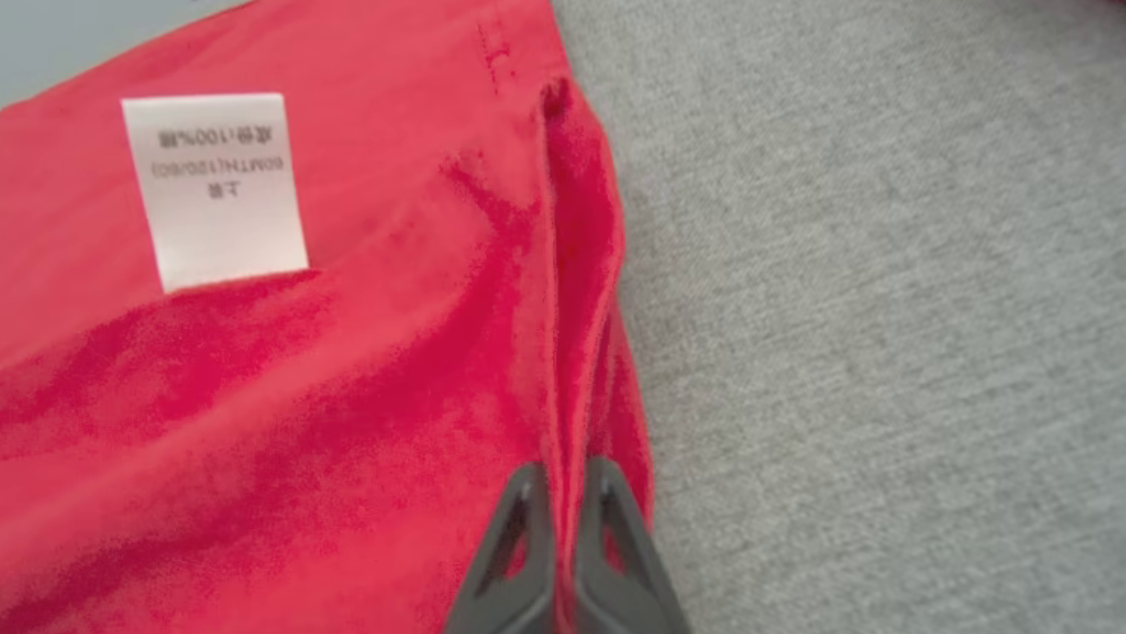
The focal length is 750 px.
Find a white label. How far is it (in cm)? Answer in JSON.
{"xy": [208, 138], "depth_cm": 12.6}
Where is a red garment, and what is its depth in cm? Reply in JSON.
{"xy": [46, 513], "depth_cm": 12.1}
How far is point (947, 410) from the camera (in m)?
0.103
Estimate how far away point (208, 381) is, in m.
0.135
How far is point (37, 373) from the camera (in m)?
0.143
